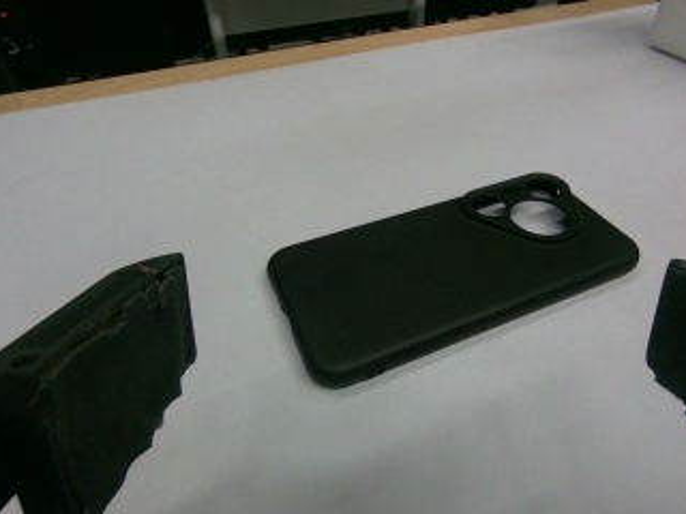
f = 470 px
Check which of the point at (644, 50) and the black case at (453, 275) is farther from the camera.
=> The point at (644, 50)
What's the straight distance from the black case at (453, 275) over to the point at (174, 412)? Report lengths in cm.
=> Approx. 12.1 cm
Could you check which is nearer to the camera, the point at (174, 412) or the point at (487, 26)?
=> The point at (174, 412)
Which is the far one, the point at (485, 300) or the point at (18, 61)?
=> The point at (18, 61)
Which object has the greater depth, the point at (170, 290) or the point at (50, 240)?
=> The point at (50, 240)
Estimate, in the real 3D scene, the distance from the point at (644, 50) to the point at (50, 240). Report lengths in cm.
=> Approx. 49.8 cm
What is the true 3D distance from the point at (487, 26) to the point at (170, 290)? Report lengths in cm.
=> Approx. 55.4 cm
